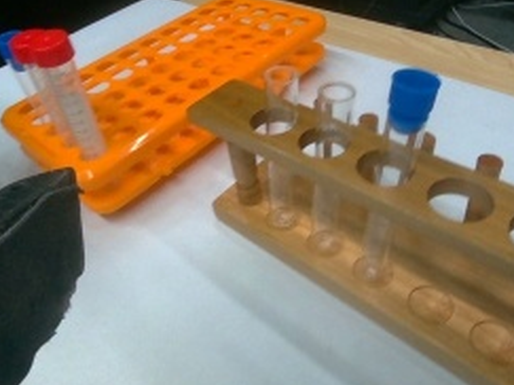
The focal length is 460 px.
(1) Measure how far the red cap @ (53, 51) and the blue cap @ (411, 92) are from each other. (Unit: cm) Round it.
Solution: Approximately 17 centimeters.
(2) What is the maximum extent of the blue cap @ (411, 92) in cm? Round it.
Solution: Approximately 2 centimeters.
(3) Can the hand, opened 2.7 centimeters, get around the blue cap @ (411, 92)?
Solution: Yes.
